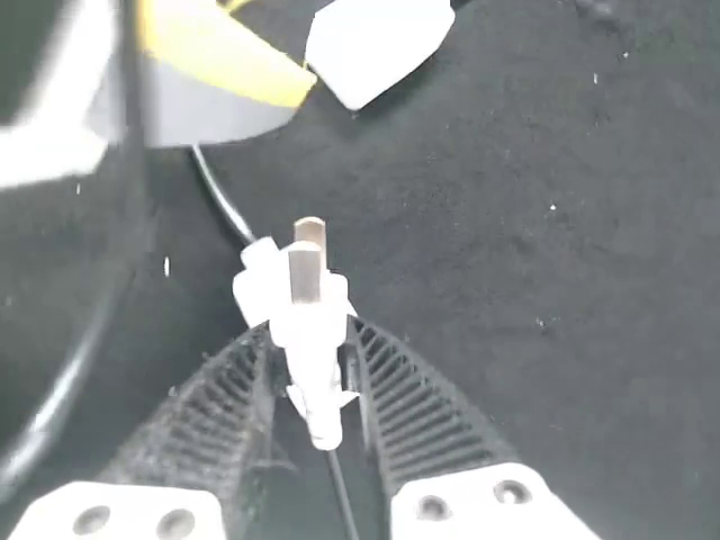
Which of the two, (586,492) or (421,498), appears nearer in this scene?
(421,498)

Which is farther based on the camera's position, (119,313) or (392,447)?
(119,313)

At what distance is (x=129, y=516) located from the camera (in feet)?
0.230

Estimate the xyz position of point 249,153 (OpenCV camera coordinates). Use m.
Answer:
(-0.035, -0.037, 0.172)

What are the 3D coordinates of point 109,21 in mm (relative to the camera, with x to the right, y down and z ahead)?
(-32, -31, 67)

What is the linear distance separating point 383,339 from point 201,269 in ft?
0.250

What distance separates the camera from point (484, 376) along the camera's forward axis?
17.6 centimetres

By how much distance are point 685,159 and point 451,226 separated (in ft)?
0.351

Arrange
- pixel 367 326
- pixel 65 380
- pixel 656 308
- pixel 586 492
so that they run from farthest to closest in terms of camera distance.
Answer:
pixel 656 308 > pixel 586 492 > pixel 65 380 > pixel 367 326

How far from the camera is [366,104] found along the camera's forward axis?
0.180 m

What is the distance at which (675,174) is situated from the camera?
0.207 meters

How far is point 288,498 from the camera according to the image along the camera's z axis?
0.157 metres

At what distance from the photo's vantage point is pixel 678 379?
19.0cm

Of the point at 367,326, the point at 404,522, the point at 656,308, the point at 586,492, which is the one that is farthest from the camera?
the point at 656,308

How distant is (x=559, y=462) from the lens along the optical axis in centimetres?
17.5

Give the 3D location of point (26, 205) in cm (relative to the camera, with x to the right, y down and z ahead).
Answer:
(-10.0, -1.8, 15.8)

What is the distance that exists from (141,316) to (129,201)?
0.037 m

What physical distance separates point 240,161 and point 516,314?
11.0 centimetres

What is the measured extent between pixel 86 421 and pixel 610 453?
0.564ft

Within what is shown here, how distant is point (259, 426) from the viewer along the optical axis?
92 mm

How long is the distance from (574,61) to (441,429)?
0.177m

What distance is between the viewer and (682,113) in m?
0.213

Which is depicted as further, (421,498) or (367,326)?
(367,326)
